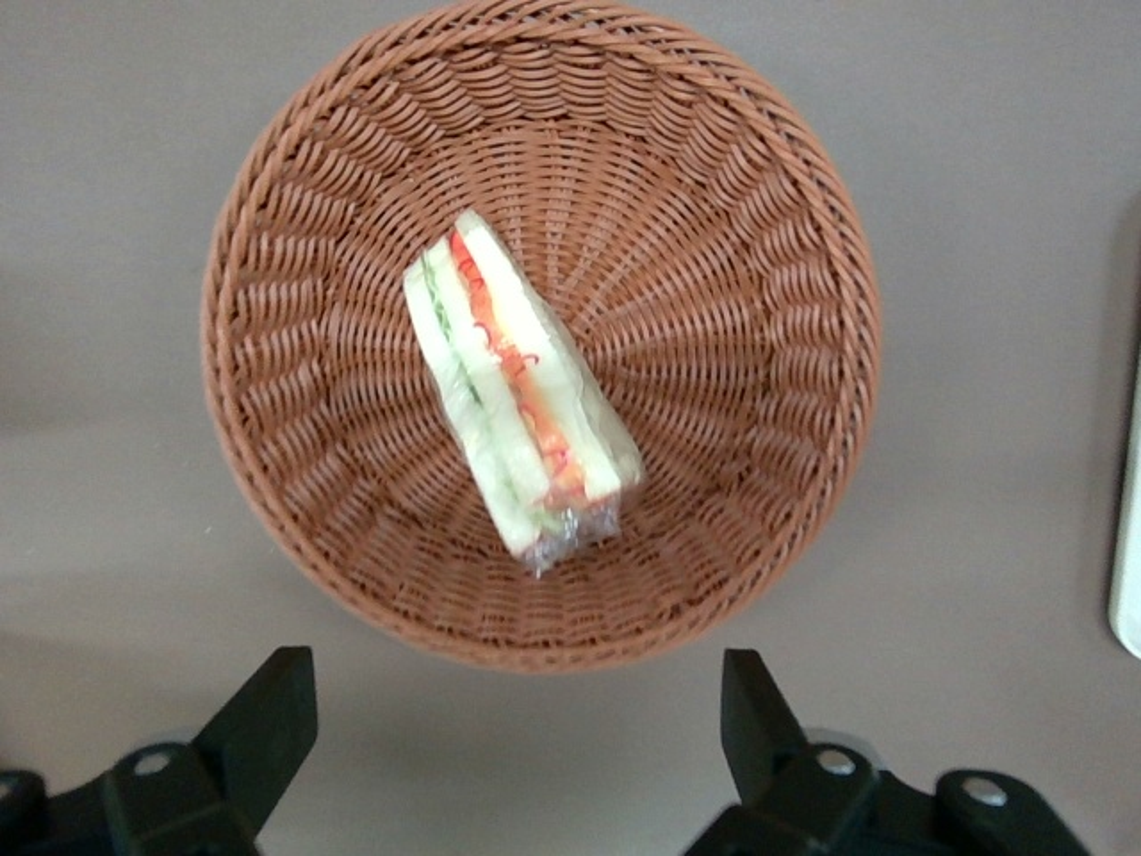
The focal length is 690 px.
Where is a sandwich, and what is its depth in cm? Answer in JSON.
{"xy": [514, 402], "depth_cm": 25.3}
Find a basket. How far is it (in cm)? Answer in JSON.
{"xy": [749, 288], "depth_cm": 32.9}
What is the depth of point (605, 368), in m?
0.338
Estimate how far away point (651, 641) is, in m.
0.329
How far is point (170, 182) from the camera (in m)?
0.333
